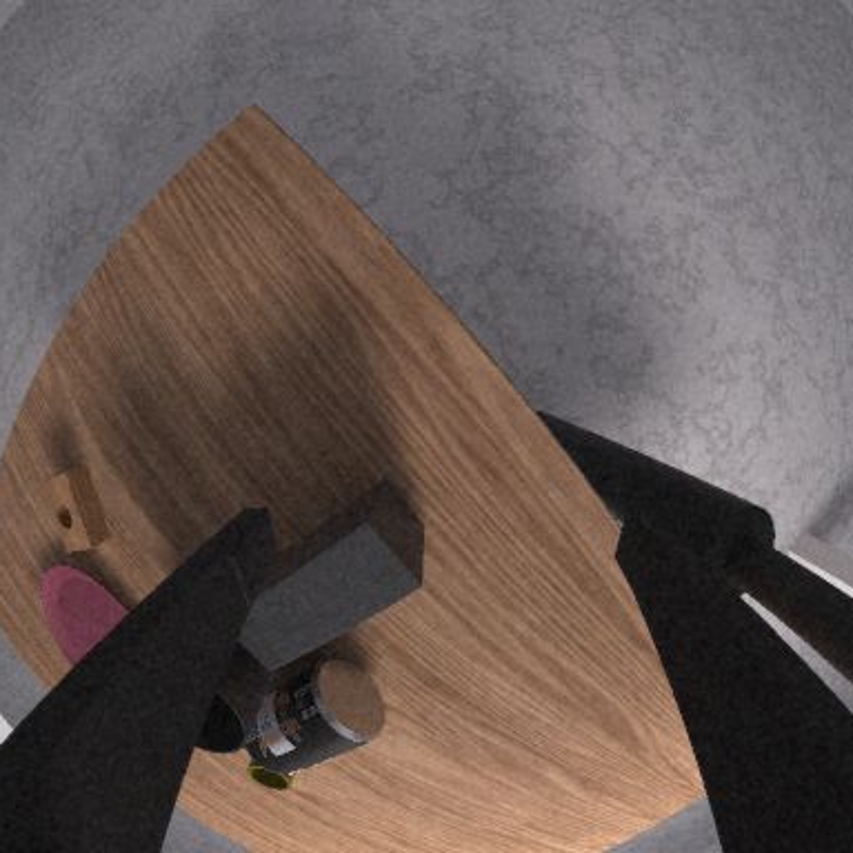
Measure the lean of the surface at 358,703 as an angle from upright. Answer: 0°
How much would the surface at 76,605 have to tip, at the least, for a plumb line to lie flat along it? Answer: 90°
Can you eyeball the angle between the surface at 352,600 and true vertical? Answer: 90°
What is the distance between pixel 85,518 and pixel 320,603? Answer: 24.2 cm
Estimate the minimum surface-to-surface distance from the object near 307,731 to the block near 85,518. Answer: 18.7 cm
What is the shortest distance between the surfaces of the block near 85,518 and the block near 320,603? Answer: 16.3 cm
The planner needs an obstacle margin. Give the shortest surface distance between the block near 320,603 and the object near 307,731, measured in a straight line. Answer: 3.5 cm
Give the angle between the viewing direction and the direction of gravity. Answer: 8°
